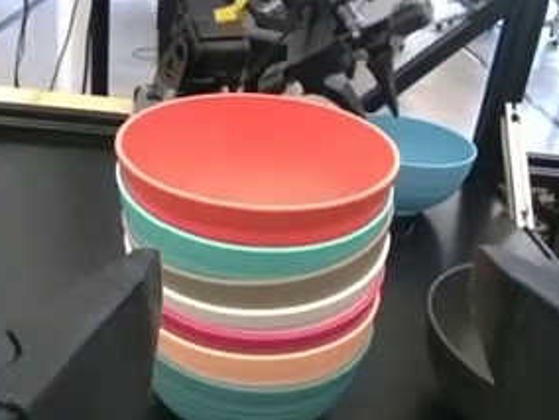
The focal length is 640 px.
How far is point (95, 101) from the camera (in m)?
0.861
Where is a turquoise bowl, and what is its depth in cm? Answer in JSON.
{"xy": [229, 411], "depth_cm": 34.5}
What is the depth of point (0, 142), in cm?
72.2
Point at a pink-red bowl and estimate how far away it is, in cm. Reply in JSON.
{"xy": [215, 338], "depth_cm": 32.0}
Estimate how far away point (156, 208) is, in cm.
29.9
